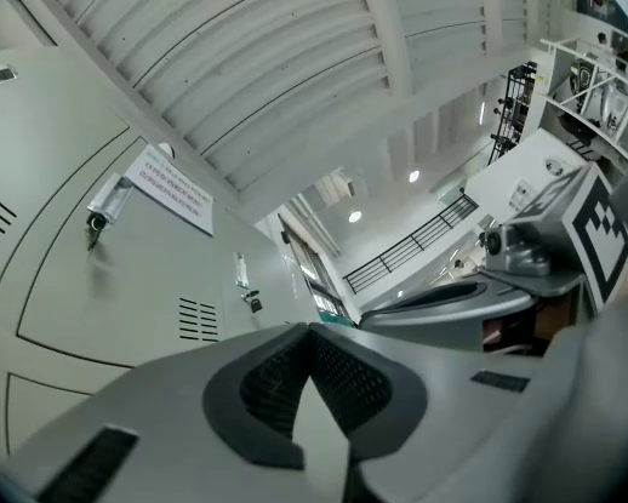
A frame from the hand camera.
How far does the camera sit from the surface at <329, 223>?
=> Around 630.0 centimetres.
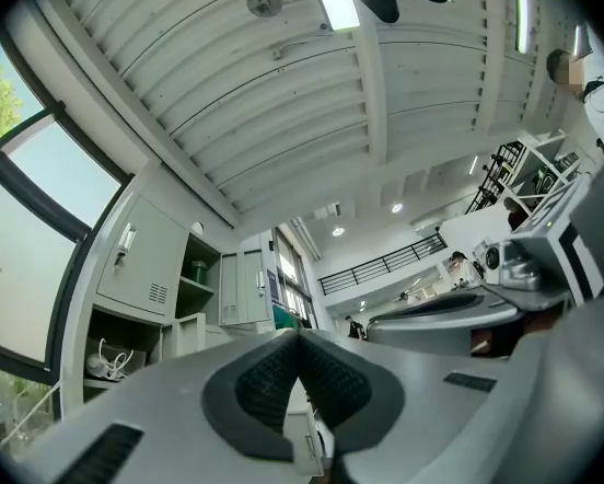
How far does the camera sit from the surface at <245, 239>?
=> Around 207.6 centimetres.
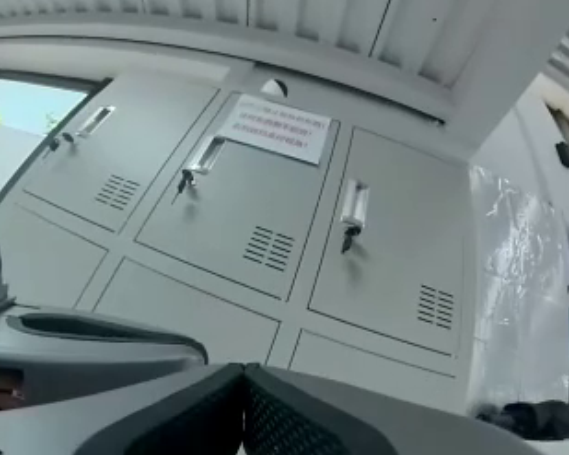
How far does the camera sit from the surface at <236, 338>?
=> Around 35.9 centimetres.
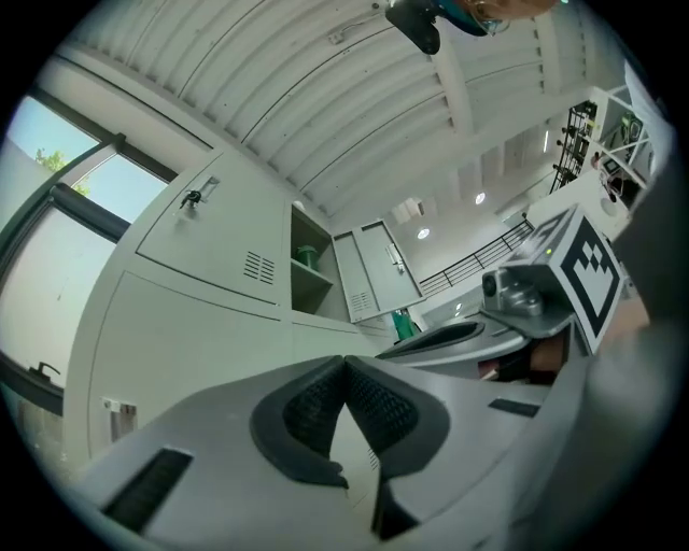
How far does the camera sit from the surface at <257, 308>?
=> Around 26.0 centimetres.
